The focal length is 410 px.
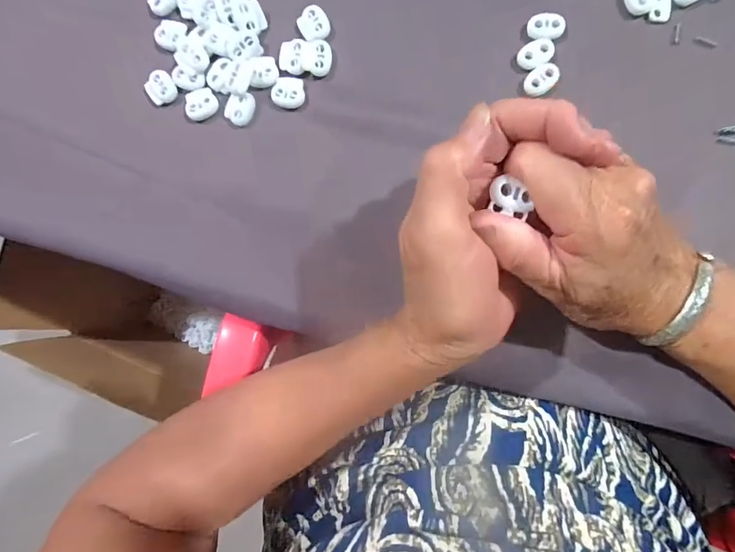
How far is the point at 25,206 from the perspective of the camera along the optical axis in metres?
0.51

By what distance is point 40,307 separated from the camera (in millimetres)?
648

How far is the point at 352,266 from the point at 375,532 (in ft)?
0.49

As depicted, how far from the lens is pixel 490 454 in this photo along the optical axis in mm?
244

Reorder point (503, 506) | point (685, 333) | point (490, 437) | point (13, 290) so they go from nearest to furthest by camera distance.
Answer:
point (685, 333), point (503, 506), point (490, 437), point (13, 290)

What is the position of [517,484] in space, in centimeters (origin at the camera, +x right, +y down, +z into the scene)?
(8.5, 11.7, 22.6)

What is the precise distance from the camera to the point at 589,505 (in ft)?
0.72

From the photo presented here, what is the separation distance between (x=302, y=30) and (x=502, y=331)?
9.06 inches

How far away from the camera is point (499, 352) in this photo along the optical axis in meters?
0.27

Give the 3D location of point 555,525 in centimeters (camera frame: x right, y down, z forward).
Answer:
(9.7, 12.7, 20.5)

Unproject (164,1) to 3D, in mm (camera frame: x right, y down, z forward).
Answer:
(-136, -186, 292)

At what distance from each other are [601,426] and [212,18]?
1.219 ft

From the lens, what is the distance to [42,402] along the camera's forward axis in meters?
1.34

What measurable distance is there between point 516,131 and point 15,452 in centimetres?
160.7

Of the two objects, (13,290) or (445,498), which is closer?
(445,498)

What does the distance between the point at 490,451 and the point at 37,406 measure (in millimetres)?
1548

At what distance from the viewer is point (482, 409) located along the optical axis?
0.869ft

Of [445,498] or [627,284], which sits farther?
[445,498]

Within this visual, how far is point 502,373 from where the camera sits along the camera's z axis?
10.62 inches

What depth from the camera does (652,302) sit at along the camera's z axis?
185 mm

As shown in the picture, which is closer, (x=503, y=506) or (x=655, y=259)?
(x=655, y=259)

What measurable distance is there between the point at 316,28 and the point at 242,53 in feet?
0.17

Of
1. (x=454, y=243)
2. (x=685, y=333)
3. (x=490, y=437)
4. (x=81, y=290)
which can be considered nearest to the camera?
(x=454, y=243)
